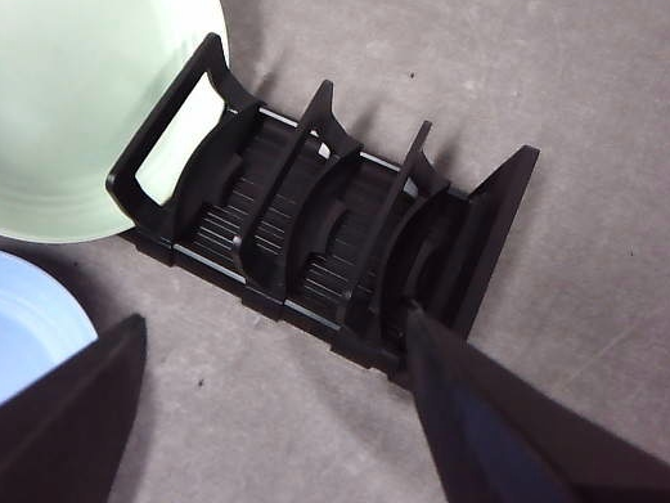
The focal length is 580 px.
Q1. How far forward along the gripper's axis does the rack located at column 328, row 234 sit relative to the gripper's fingertips? Give it in inches.
A1. 7.6 inches

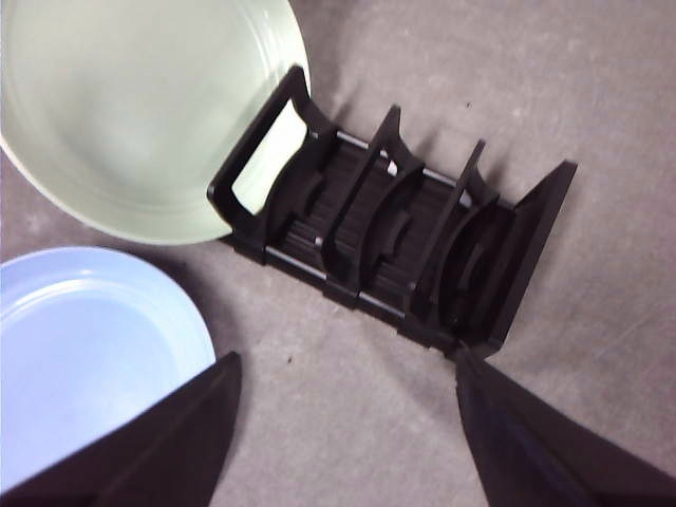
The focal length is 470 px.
Q2. How far forward along the gripper's axis does the green plate located at column 138, row 107 sit relative to the gripper's fingertips? Give it in inches.
A2. 7.6 inches

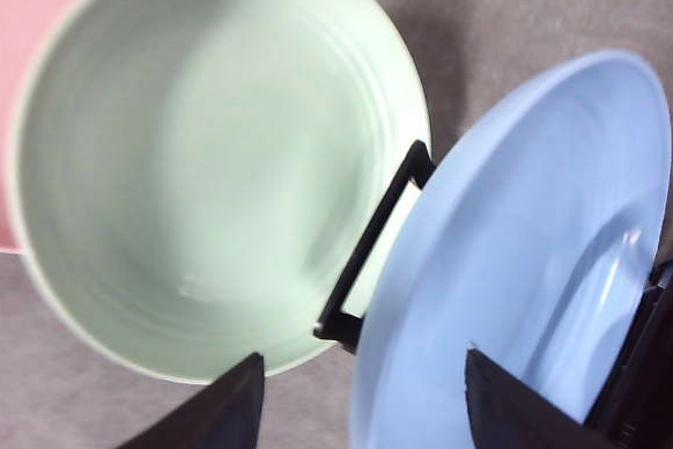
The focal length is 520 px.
Q3. How far forward along the gripper's axis does the blue plate located at column 527, row 280 sit relative to the gripper's fingertips? Give it in inches.
A3. 3.4 inches

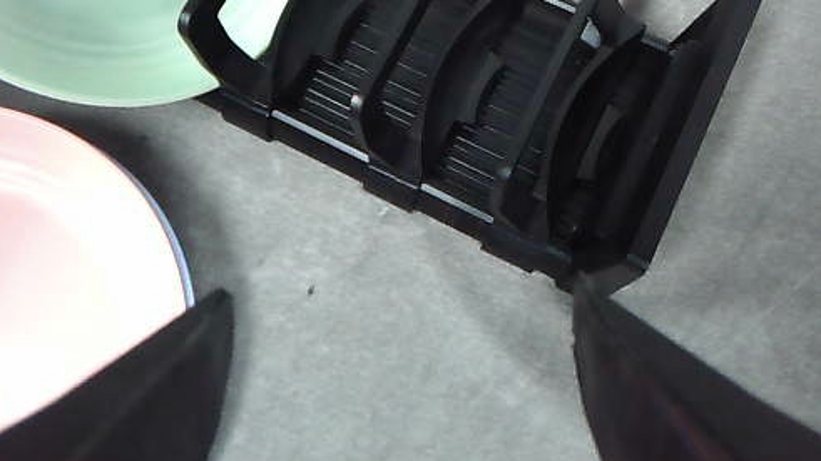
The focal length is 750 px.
Q4. How far forward along the gripper's axis does the rack located at column 470, row 91 sit relative to the gripper's fingertips? Give it in inches.
A4. 7.9 inches

